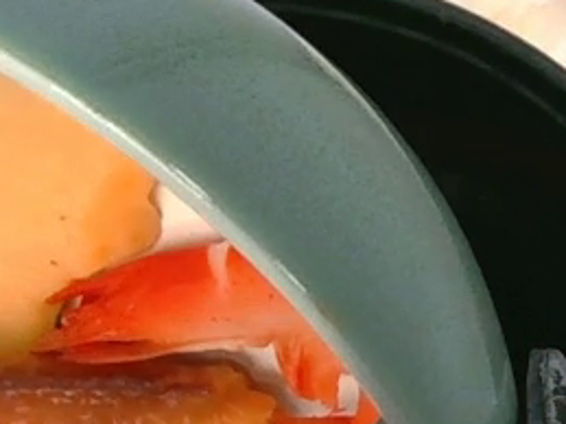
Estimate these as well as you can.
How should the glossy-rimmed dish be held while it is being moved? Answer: Grip its rim and keep it level.
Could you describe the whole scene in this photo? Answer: This is a close-up of a grey-green dish with a glossy curved rim, holding a bright red-orange item alongside a pale orange piece and a browner one. A black object with a curved edge sits beside the dish. A pale surface shows in the upper corner.
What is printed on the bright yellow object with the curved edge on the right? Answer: That object is black, with no visible print.
So which is further, the point at (20, 197) or the bowl at pixel (252, 121)? Answer: The farther one is the point at (20, 197).
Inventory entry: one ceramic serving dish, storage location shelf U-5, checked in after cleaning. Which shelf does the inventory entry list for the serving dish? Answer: The entry lists shelf U-5.
